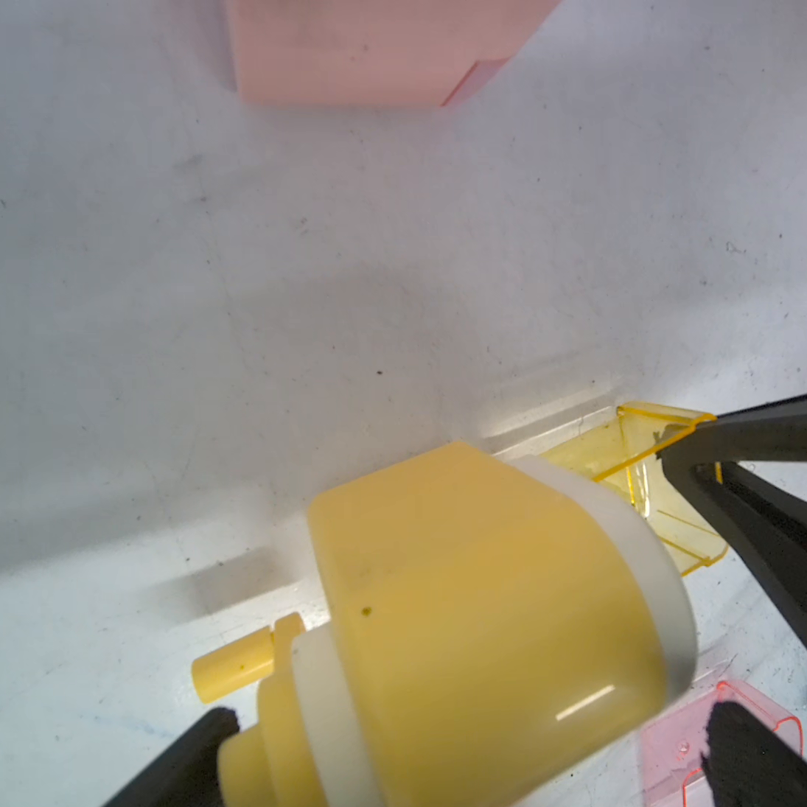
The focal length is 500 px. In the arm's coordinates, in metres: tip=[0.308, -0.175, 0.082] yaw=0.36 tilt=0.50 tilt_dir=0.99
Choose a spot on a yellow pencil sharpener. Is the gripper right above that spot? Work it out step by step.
Yellow pencil sharpener: pixel (488, 612)
Spot straight below the gripper: (447, 723)
Offset right in the image ≈ 0.002 m
Offset up in the image ≈ 0.026 m
Image right, in the arm's axes = (cos(yaw), sin(yaw)) = (cos(0.36), sin(0.36)) = (0.936, 0.352)
Image up, in the arm's axes = (-sin(yaw), cos(yaw)) = (-0.352, 0.936)
Move = offset right · image right + offset up · image up = 0.002 · (0.936, 0.352) + 0.026 · (-0.352, 0.936) = (-0.007, 0.025) m
Goal = tip + move = (0.308, -0.175) + (-0.007, 0.025) = (0.301, -0.150) m
Length of the move = √((-0.007)² + 0.025²) = 0.026 m
Lined up (within 0.02 m)? 0.026 ≥ 0.02, so no
